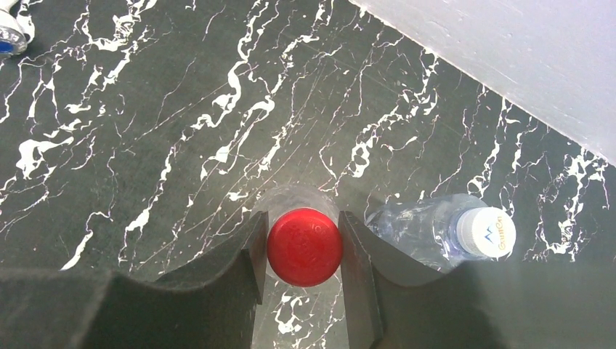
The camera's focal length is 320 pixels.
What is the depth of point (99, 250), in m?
0.32
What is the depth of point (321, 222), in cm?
13.1
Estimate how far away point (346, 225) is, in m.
0.12
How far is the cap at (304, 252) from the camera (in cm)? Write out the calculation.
Real span ≈ 3.2 cm
Opposite edges: (304, 208), (304, 286)
Span in the image = 286 − 208 = 78 px
Depth = focal length × real span ÷ span in the image = 320 × 3.2 ÷ 78 = 13.1 cm
